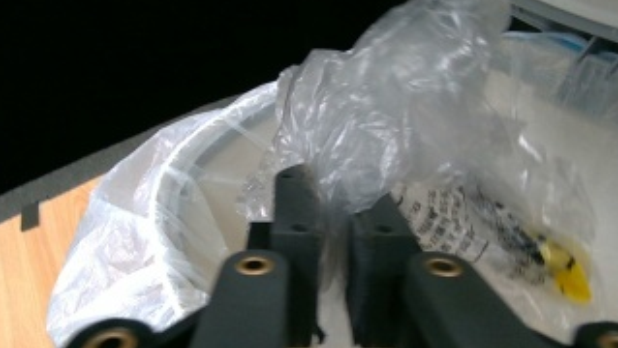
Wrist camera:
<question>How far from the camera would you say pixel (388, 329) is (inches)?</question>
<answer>Depth: 3.2 inches.</answer>
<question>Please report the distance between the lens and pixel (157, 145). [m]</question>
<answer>It's roughly 0.193 metres from the lens.</answer>
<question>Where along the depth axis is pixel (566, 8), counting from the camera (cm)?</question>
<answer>The depth is 19.1 centimetres.</answer>
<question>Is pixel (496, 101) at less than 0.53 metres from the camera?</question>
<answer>yes</answer>
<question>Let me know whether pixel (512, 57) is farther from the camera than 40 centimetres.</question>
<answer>no</answer>
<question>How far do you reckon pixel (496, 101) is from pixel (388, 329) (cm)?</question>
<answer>They're about 18.3 centimetres apart.</answer>
